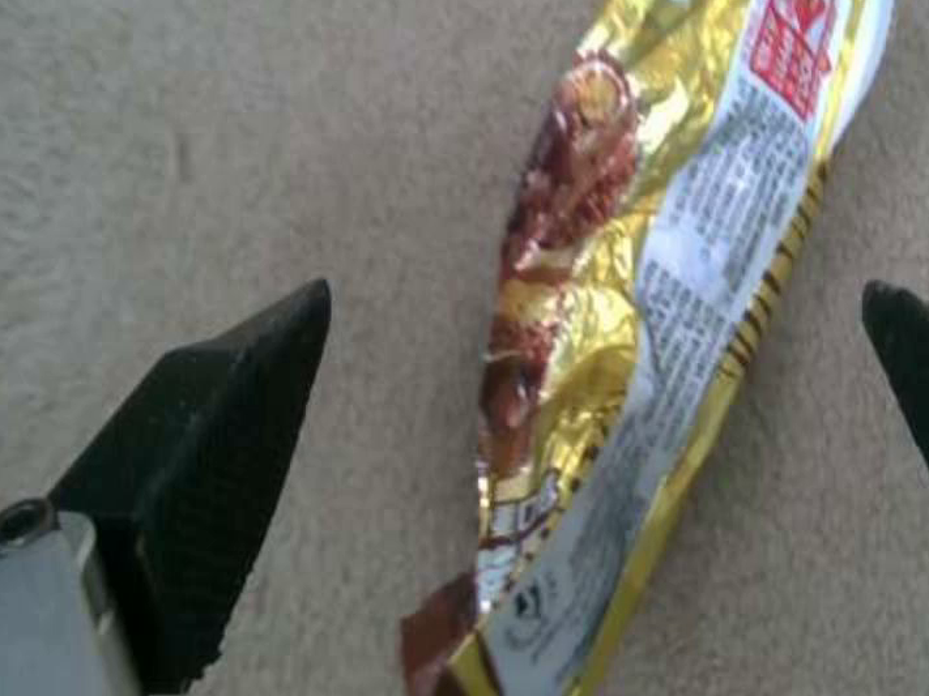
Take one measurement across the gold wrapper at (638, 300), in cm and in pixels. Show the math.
Physical size: about 6.5 cm
Edges: (502, 241), (755, 351)
Apparent size = sqrt((755 - 502)^2 + (351 - 241)^2) = 276 px
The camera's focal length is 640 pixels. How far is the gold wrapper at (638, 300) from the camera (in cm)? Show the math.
Distance = focal length * physical size / apparent size = 640 * 6.5 / 276 = 15.1 cm
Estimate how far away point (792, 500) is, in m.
0.161
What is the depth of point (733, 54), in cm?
16.4
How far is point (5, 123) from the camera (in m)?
0.193
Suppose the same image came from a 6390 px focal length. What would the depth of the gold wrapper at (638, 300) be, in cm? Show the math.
Distance = focal length * physical size / apparent size = 6390 * 6.5 / 276 = 150.5 cm
